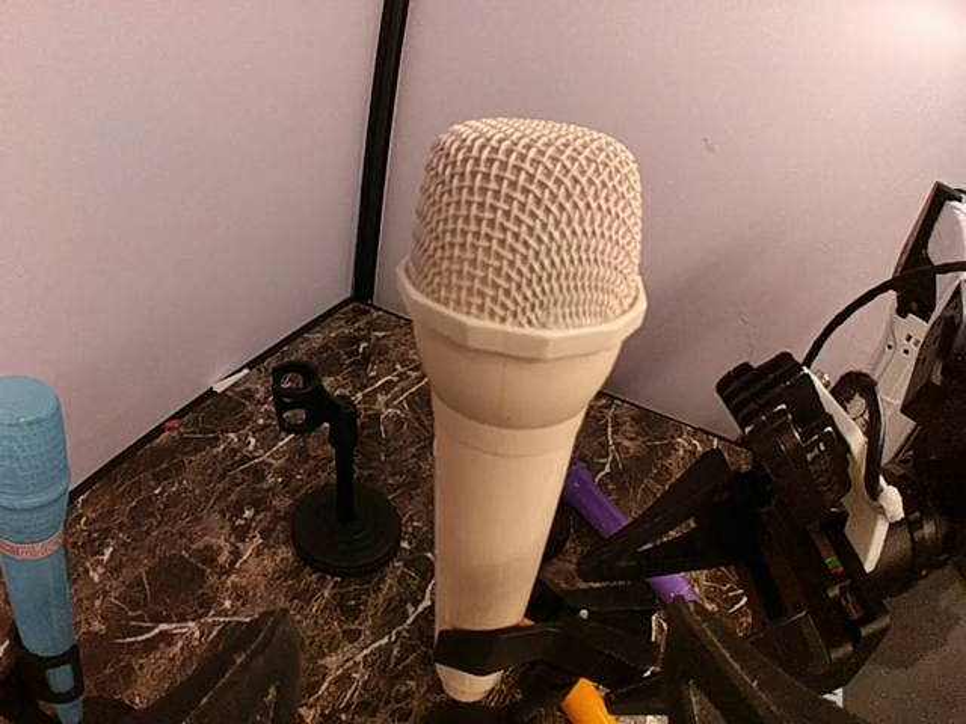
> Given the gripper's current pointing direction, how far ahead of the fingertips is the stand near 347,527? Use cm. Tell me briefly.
That'd be 31.0 cm.
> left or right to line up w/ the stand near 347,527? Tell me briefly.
Hmm, left.
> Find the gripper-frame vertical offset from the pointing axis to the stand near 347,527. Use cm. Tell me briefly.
It's 25.2 cm down in the gripper's frame.
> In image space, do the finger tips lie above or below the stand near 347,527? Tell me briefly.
The finger tips appear below the stand near 347,527 in the picture.
